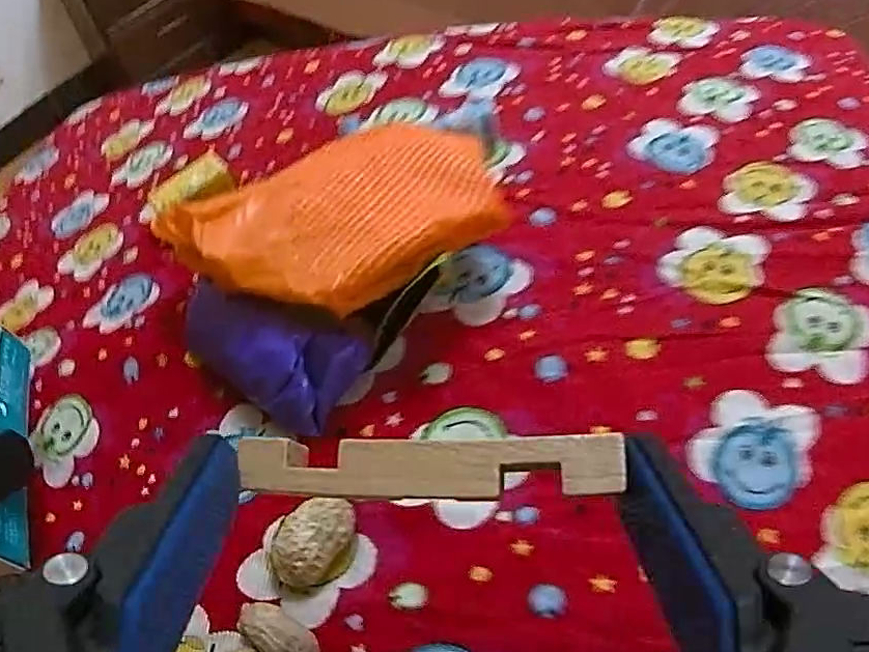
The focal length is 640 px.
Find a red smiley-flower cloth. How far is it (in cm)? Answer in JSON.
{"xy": [783, 201], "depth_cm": 22.1}
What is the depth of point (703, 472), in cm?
16.0
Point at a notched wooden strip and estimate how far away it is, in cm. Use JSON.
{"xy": [431, 468], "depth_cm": 11.2}
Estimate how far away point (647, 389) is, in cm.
18.3
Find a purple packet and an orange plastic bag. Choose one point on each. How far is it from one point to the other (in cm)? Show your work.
Purple packet: at (286, 367), depth ≈ 18.6 cm
Orange plastic bag: at (339, 209), depth ≈ 20.3 cm
Gap in the image plane ≈ 5.1 cm
Depth gap = 20.3 − 18.6 = 1.7 cm
Straight-line distance = √(gap in the image plane² + depth gap²) = √(5.1² + 1.7²) = 5.4 cm
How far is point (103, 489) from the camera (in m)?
0.200
